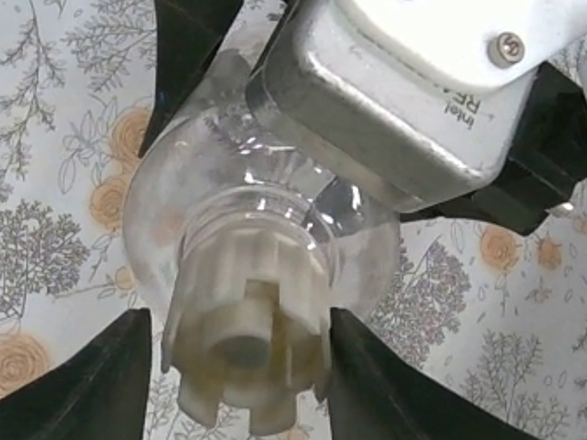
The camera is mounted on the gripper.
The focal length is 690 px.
**What is the distance that the fingertips are from the white cap in millimeters?**
27 mm

**How far does the bottle at (248, 240) sit from the gripper fingertips?
1: 25 mm 2: 53 mm**
1

